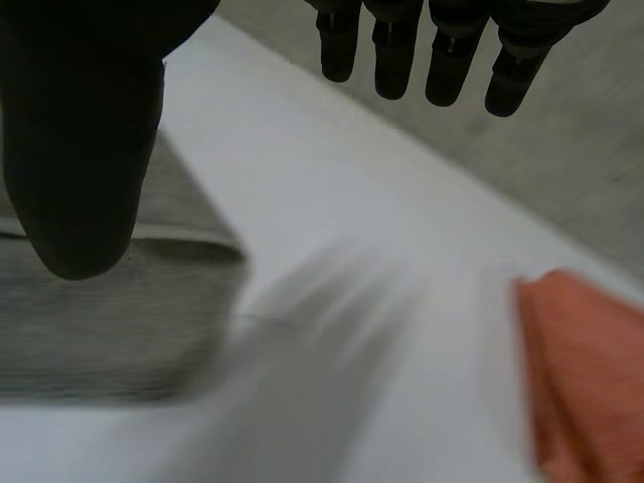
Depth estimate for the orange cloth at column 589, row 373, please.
257 mm, roughly.
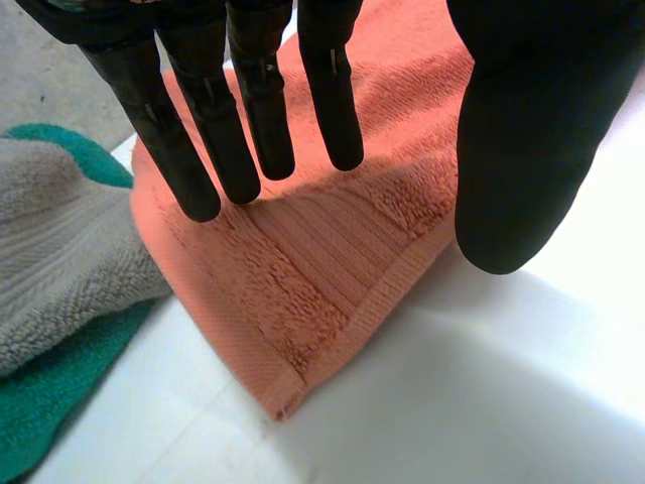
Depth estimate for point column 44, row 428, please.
157 mm, roughly.
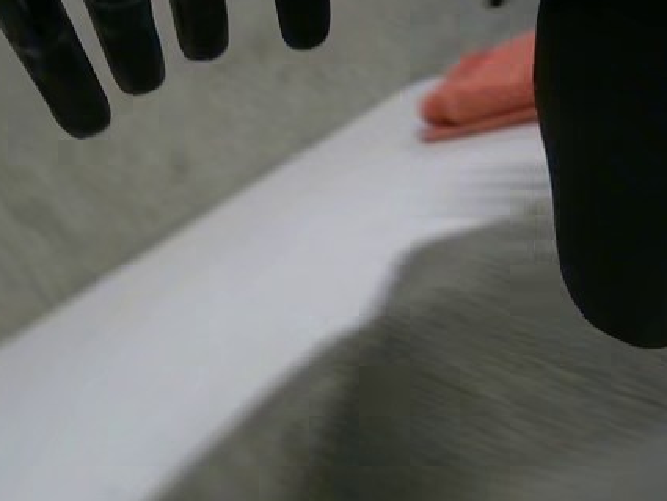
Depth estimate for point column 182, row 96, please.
762 mm, roughly.
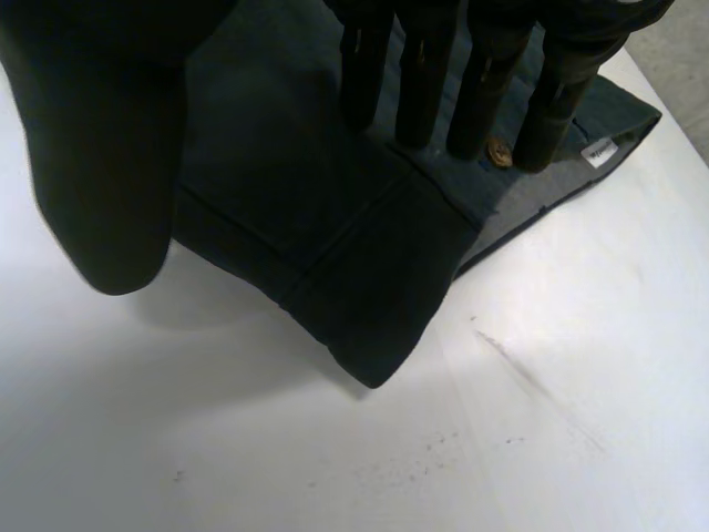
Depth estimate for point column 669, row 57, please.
568 mm, roughly.
